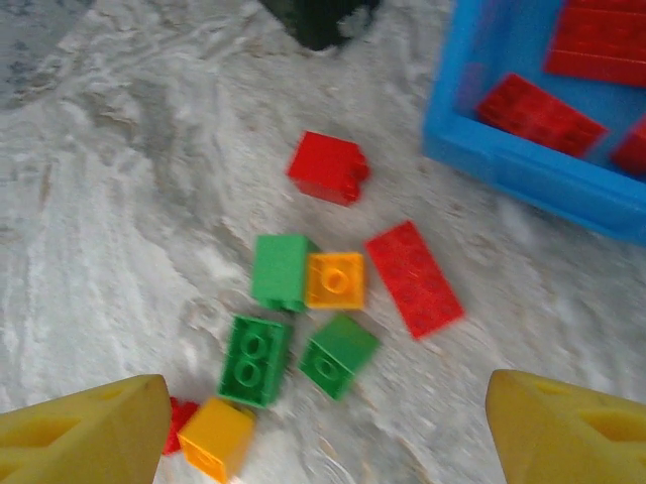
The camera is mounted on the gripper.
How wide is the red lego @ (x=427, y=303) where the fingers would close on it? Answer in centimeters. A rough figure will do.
3 centimeters or so.
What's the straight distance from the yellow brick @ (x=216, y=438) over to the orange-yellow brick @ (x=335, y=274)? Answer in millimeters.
Just about 114 millimeters.
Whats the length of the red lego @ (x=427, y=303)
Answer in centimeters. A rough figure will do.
Maybe 6 centimeters.
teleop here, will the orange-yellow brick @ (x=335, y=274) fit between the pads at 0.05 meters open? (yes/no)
yes
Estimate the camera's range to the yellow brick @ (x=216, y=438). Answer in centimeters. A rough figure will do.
I'd estimate 22 centimeters.
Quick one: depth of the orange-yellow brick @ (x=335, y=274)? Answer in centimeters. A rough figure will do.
Somewhere near 23 centimeters.
